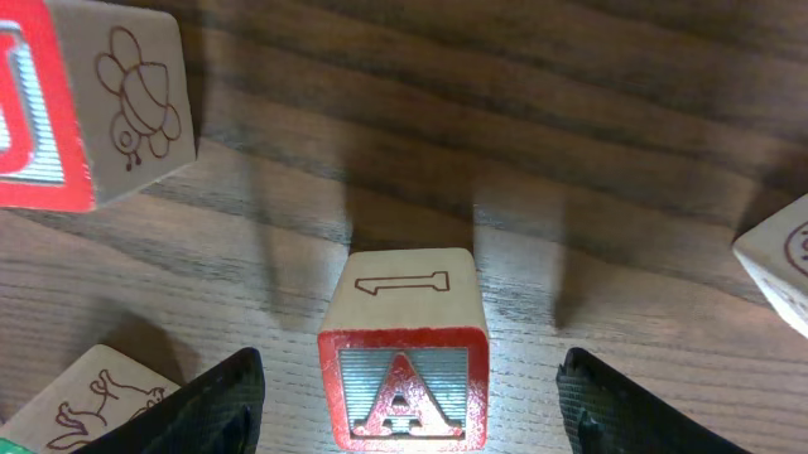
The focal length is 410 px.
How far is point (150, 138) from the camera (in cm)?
7.2
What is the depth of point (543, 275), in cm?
9.7
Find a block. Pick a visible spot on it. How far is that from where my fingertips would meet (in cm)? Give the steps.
Where the fingertips would meet: at (402, 372), depth ≈ 9.5 cm
Block: at (402, 339), depth ≈ 6.9 cm
Forward = object depth − fingertip depth = 6.9 − 9.5 = -2.6 cm
Right of the fingertips ≈ 0.0 cm
Down from the fingertips ≈ -1.5 cm
Total distance = √(forward² + right² + down²) = √((-2.6)² + 0.0² + (-1.5)²) = 3.0 cm
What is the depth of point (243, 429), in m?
0.090
